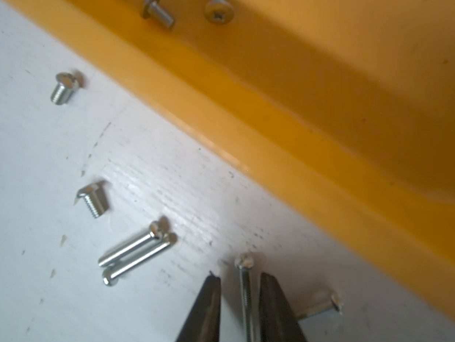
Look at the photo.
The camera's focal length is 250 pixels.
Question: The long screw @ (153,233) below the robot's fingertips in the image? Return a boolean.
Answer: false

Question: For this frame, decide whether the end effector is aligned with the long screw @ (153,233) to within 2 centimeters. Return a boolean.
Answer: false

